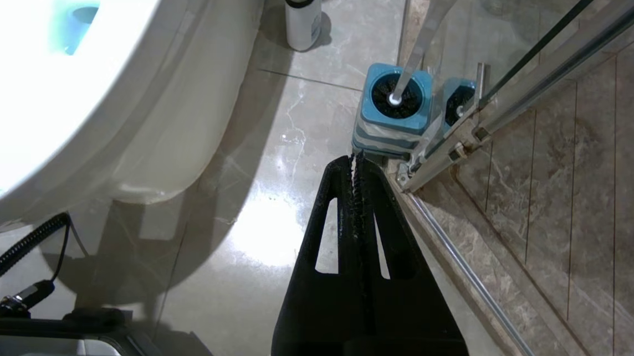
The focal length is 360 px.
Camera-to-point (572, 141) range? No need to be exact.
72 cm.
please estimate depth for point (167, 71)
No need to be exact.
38 cm.
What's the range from the camera to the white bottle @ (303, 16)? No need to be exact. Not visible? Then just say not visible.
65 cm.
